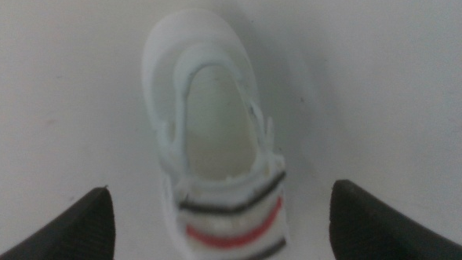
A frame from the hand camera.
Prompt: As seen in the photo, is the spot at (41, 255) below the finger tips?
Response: Yes.

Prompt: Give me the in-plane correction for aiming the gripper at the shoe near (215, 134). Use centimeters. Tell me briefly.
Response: The move is 0.3 cm to the left and 0.4 cm up.

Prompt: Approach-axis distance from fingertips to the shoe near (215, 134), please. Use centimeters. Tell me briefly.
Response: The shoe near (215, 134) is 4.9 cm ahead.

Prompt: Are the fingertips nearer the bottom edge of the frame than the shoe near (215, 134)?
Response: Yes.

